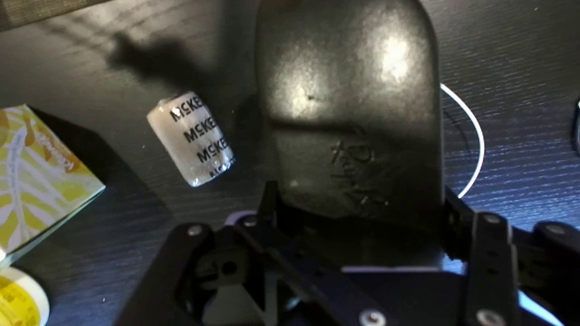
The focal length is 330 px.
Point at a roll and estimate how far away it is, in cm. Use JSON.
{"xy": [192, 137], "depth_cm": 29.0}
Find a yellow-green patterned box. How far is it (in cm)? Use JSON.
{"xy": [47, 176], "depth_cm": 29.9}
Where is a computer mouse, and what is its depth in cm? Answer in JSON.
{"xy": [351, 108], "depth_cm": 12.9}
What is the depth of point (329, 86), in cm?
12.8
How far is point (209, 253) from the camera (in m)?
0.110
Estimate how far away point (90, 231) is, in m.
0.374
